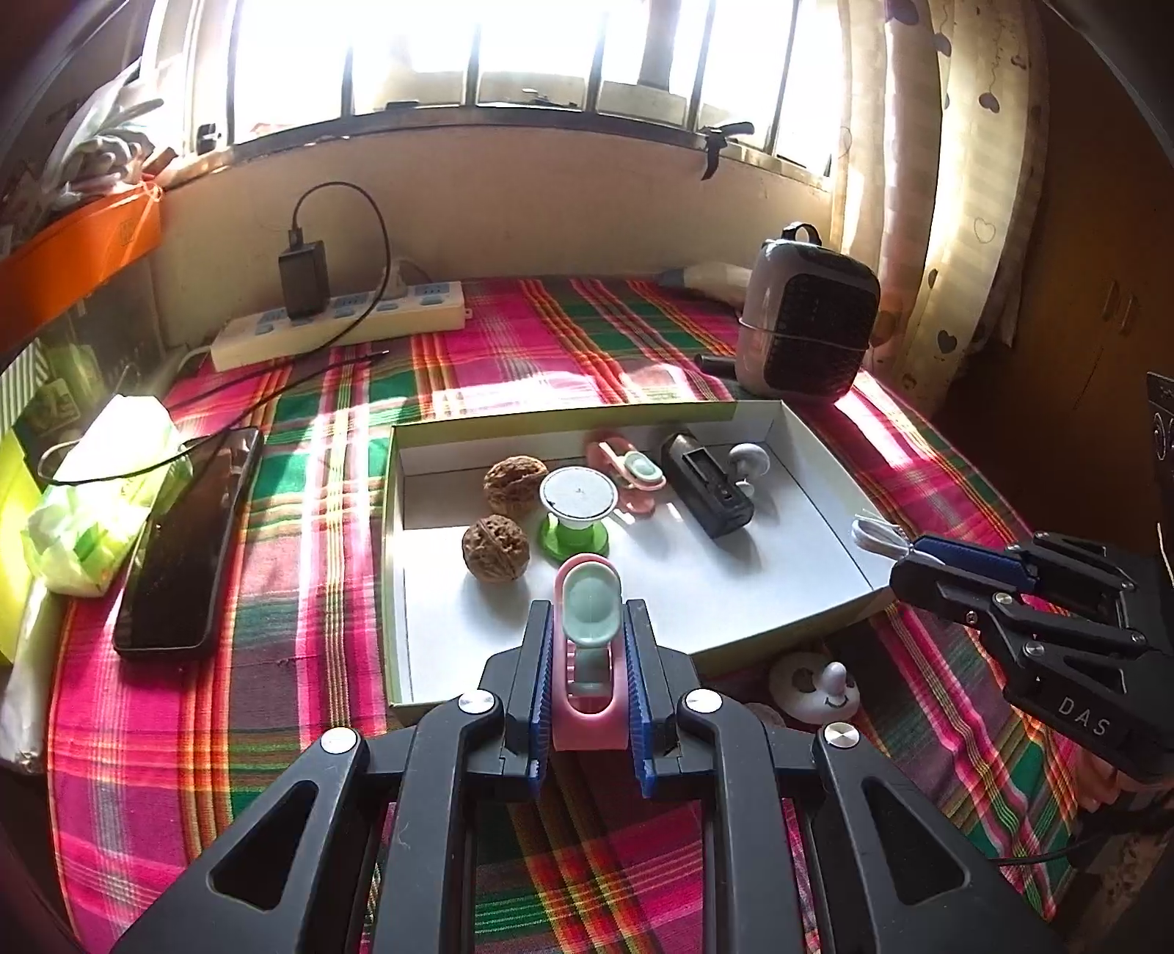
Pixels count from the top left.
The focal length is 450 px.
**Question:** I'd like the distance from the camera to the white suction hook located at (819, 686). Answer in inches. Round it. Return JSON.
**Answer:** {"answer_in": 6}

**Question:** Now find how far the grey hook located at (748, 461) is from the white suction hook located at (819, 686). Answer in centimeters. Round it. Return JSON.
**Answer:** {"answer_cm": 14}

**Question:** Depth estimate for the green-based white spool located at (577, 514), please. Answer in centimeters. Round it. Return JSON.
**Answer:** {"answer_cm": 19}

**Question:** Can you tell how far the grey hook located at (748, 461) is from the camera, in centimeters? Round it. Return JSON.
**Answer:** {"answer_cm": 25}

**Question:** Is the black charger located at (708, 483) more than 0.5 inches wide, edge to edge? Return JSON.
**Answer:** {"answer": true}

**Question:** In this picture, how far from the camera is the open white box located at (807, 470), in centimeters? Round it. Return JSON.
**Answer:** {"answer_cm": 26}

